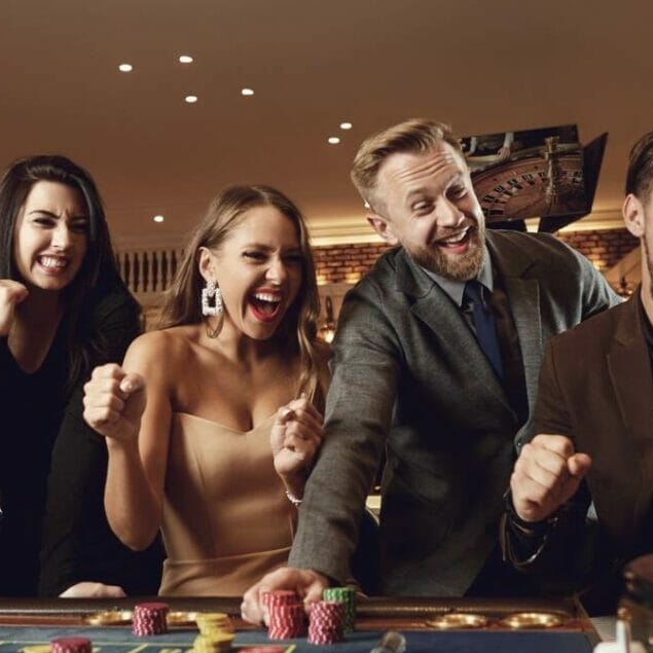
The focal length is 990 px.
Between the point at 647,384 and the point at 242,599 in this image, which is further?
the point at 647,384

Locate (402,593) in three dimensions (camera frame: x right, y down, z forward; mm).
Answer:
(174, 618, 2334)

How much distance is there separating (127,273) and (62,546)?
31.5 ft

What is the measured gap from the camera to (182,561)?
2387mm

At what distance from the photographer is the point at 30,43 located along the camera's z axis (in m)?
6.46

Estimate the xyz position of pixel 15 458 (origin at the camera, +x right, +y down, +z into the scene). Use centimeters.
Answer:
(-76, 32, 240)

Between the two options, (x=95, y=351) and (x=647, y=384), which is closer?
(x=647, y=384)

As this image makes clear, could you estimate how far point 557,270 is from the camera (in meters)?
2.51

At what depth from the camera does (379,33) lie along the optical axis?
21.3 ft

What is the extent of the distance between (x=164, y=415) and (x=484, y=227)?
940mm

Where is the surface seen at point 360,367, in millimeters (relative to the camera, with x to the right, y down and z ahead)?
(76, 93, 2266)

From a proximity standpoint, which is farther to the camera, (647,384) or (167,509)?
(167,509)

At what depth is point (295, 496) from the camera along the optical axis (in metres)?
2.24

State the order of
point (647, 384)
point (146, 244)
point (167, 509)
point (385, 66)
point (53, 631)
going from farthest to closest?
point (146, 244) → point (385, 66) → point (167, 509) → point (647, 384) → point (53, 631)

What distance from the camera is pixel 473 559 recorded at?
2260 millimetres

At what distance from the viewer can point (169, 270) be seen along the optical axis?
11.7m

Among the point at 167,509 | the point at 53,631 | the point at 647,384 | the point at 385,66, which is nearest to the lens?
the point at 53,631

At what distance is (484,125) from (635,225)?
627cm

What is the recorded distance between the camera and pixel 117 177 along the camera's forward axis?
9.45m

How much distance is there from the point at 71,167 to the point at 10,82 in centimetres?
501

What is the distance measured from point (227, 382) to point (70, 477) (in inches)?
18.2

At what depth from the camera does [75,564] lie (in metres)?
2.25

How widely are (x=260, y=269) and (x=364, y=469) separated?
1.93 feet
